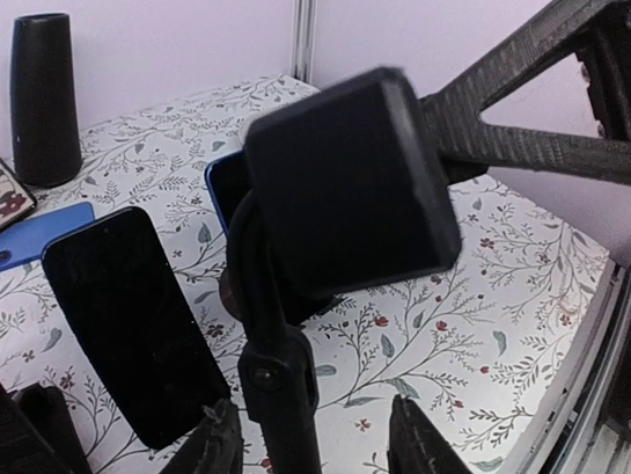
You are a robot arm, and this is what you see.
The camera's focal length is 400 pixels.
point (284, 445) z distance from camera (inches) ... 4.2
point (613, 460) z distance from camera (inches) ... 9.1
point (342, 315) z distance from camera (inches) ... 13.5
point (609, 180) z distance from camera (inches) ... 3.1
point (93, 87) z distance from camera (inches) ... 21.2
